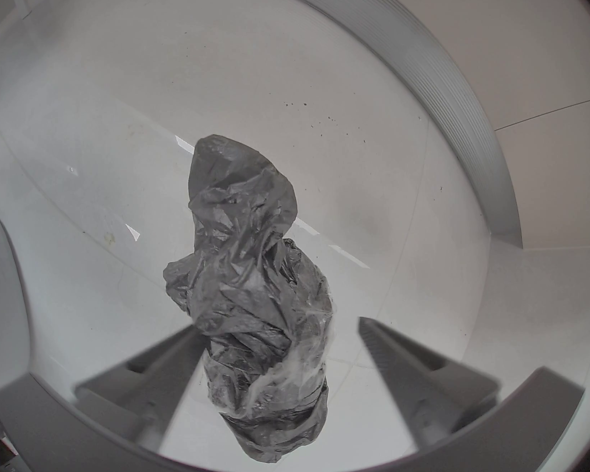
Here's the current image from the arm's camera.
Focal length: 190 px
- I want to know how far the spot at pixel (351, 153) is from the spot at pixel (439, 322). Answer in cm.
- about 33.5 centimeters
- How far from the camera would you say the spot at pixel (249, 77) is (cm)?
- about 14.2 centimeters
- Please identify which of the spot at pixel (351, 153) and the spot at pixel (397, 151) is nearest the camera.
- the spot at pixel (351, 153)
- Is the spot at pixel (353, 289) farther from the camera than the spot at pixel (418, 153)? Return a boolean.
- false
